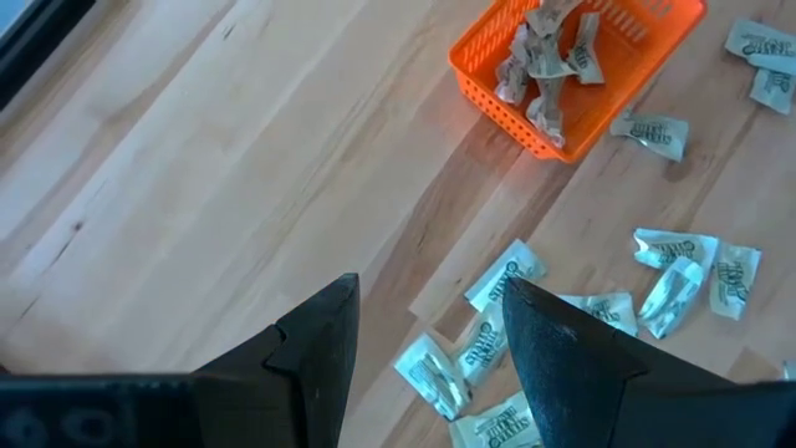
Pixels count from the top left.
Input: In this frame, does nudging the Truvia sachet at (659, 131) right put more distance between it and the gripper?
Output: Yes
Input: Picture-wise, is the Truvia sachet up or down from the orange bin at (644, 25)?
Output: Down
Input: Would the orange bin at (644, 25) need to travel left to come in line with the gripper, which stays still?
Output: Yes
